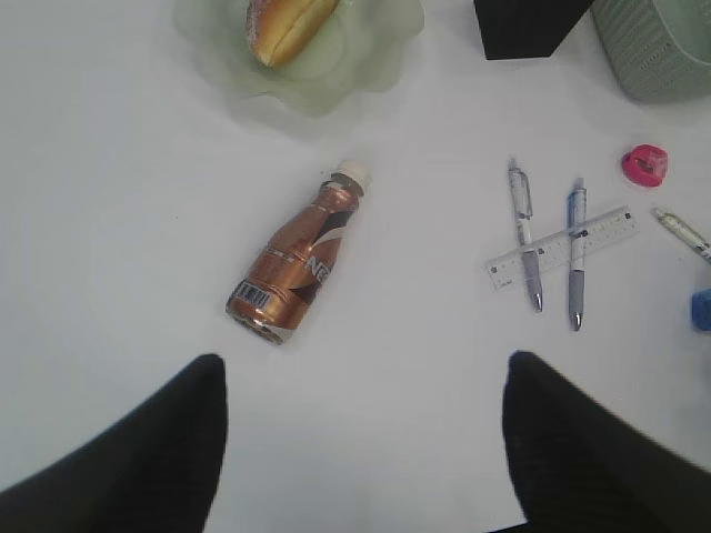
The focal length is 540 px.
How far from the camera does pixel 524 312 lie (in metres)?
0.50

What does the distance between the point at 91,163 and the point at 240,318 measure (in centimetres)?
19.8

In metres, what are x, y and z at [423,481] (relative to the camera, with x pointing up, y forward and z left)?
(-0.189, 0.447, -0.055)

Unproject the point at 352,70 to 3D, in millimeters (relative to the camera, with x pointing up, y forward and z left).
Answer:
(172, 530, 4)

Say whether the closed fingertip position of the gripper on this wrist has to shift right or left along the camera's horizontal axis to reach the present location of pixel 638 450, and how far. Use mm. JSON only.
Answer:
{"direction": "right", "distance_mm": 39}

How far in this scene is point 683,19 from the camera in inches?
23.45

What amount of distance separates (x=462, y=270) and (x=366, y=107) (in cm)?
18.2

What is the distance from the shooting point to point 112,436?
0.09m

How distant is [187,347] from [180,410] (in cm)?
37.6

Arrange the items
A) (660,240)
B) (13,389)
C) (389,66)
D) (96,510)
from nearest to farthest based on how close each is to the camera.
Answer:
(96,510) < (13,389) < (389,66) < (660,240)

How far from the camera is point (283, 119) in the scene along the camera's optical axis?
51.2 centimetres

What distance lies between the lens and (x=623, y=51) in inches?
21.55

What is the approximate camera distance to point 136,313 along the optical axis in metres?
0.45

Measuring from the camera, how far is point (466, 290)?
49.3 cm

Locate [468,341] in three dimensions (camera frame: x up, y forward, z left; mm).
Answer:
(-82, 482, -98)

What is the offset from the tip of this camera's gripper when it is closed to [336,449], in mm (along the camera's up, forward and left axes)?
(-131, 324, 19)

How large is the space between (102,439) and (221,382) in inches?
1.24

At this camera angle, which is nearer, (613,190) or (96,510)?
(96,510)

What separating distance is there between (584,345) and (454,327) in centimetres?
12.1

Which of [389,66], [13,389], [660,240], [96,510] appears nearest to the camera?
[96,510]

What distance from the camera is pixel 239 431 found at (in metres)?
0.44

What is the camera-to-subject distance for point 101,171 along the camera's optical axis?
477 millimetres

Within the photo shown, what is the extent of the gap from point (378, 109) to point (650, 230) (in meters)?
0.29

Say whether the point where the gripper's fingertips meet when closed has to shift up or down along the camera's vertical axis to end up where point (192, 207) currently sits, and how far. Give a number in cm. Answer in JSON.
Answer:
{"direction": "up", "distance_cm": 6.8}

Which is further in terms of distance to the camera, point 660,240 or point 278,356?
point 660,240

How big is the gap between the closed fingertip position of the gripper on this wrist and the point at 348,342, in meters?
0.35

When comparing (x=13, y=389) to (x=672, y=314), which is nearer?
(x=13, y=389)
